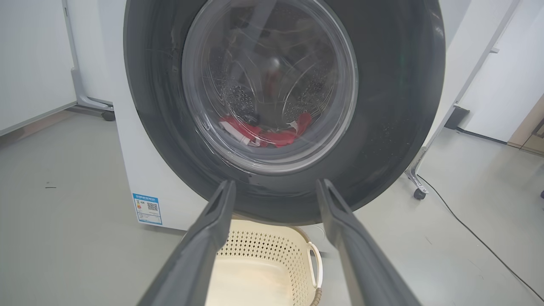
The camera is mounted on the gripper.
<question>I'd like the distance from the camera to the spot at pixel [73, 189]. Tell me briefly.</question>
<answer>The estimated depth of the spot at pixel [73, 189] from the camera is 19.2 inches.</answer>
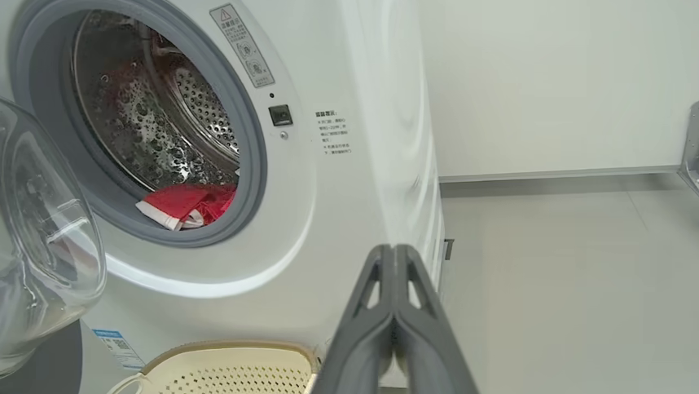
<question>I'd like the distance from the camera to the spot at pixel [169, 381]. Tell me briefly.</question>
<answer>The estimated depth of the spot at pixel [169, 381] from the camera is 22.2 inches.</answer>
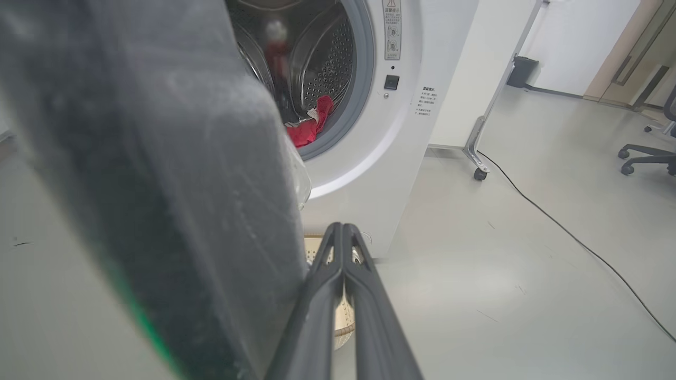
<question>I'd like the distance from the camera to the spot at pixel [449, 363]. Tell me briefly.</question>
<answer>The estimated depth of the spot at pixel [449, 363] from the camera is 19.0 inches.</answer>
